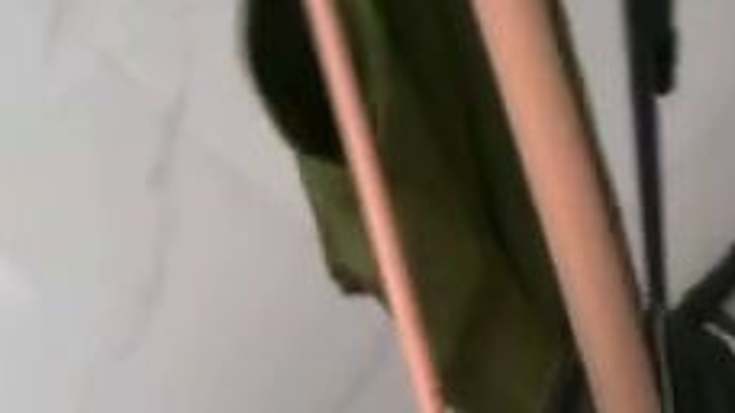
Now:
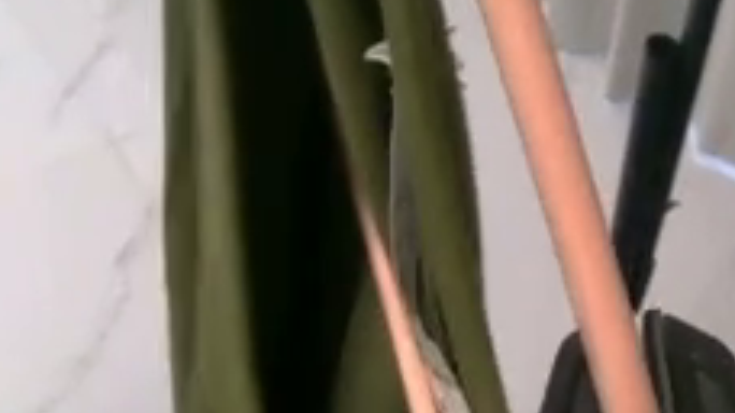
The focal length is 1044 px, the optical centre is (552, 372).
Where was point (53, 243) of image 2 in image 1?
[87, 182]
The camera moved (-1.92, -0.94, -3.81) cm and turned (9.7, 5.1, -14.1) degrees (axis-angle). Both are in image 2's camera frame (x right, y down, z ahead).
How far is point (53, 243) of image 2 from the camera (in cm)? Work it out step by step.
In image 1: (87, 182)
Lens distortion: small
With the camera's turn undone = (87, 182) rotated by (-9.7, -5.1, 14.1) degrees = (26, 235)
Parallax in x = 26 - 53 = -27 px
Pixels from centre = 26 - 552 = -526 px
Depth = (focal length × move right - pixels from centre × move ahead) / parallax = (1044 × (-1.92) - (-526) × (-3.81)) / (-27) = (-2004.48 - 2004.06) / (-27) = -4008.54 / (-27) = 148.5 cm
